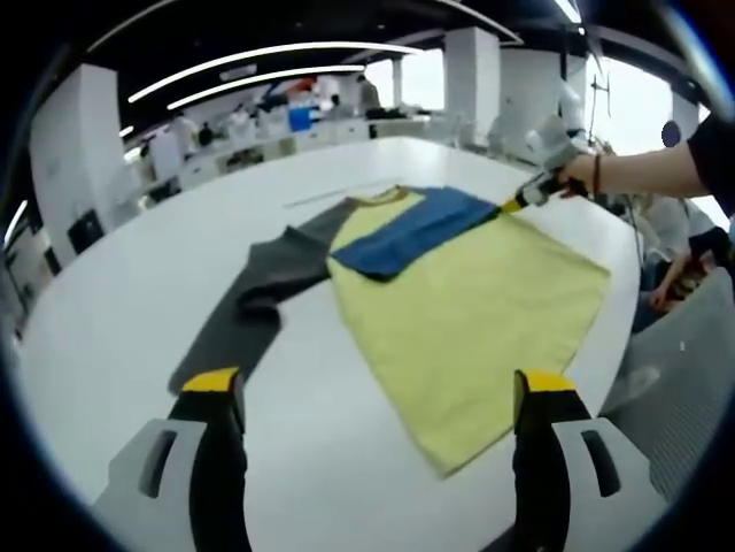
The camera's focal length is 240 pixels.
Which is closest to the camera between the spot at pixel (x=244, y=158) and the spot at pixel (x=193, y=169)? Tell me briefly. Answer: Going with the spot at pixel (x=193, y=169).
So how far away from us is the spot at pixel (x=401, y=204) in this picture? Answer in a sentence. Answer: It's roughly 0.43 m from the lens.
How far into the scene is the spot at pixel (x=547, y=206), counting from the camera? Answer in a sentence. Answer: It's roughly 0.44 m from the lens.
